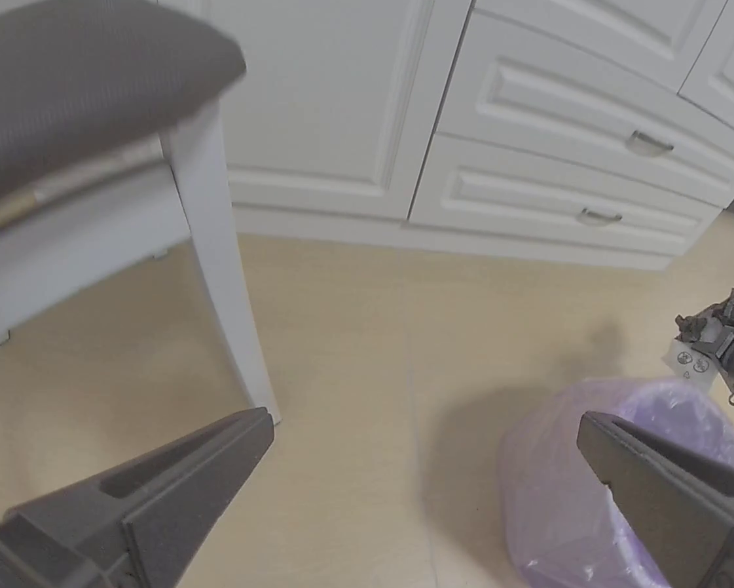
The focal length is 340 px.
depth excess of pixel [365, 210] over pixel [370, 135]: 11.7 cm
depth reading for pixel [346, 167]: 51.7 cm
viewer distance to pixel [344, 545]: 36.9 cm
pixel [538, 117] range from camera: 42.9 cm
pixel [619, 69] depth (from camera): 34.6 cm
